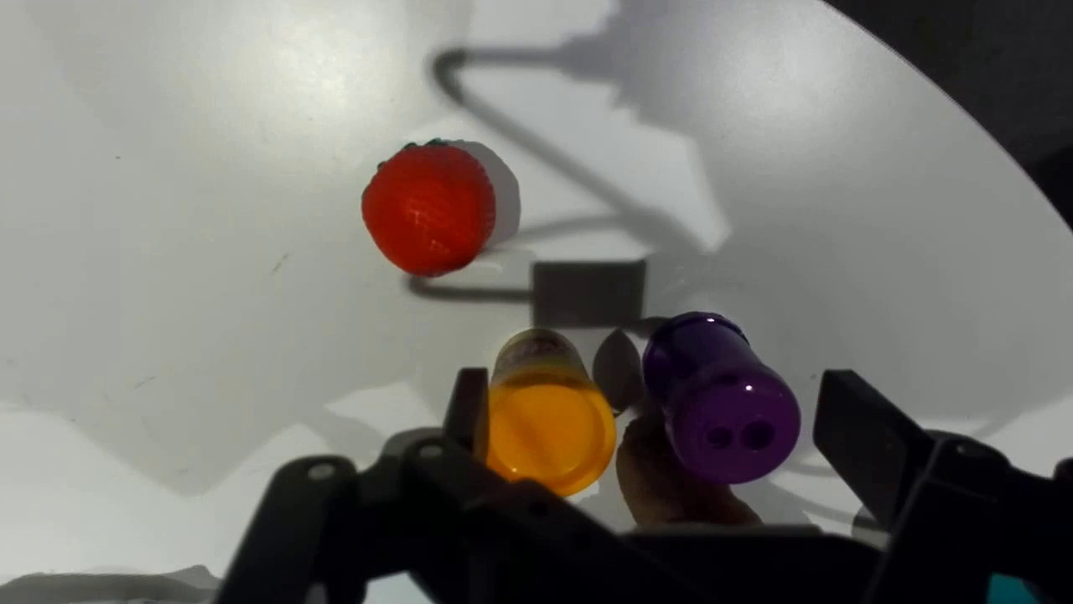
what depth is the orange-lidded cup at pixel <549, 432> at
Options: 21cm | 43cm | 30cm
21cm
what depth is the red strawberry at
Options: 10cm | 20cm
20cm
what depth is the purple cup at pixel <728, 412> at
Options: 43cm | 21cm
21cm
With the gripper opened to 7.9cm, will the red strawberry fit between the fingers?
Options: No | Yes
Yes
